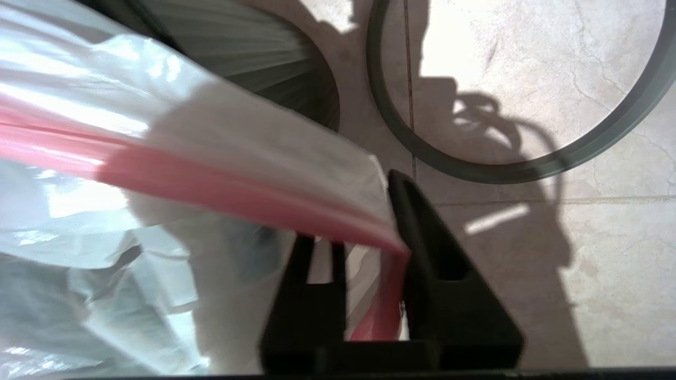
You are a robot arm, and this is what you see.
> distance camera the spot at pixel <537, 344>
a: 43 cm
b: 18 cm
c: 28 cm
a
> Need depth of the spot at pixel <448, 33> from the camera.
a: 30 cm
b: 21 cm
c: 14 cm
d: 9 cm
a
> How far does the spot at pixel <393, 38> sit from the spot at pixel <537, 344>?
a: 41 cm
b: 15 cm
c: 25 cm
a
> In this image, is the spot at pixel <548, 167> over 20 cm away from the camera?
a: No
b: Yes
b
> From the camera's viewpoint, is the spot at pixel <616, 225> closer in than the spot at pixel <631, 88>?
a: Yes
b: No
b
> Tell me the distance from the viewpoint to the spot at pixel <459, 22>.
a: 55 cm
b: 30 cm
b
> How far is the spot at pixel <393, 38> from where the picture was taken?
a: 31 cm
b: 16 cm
a
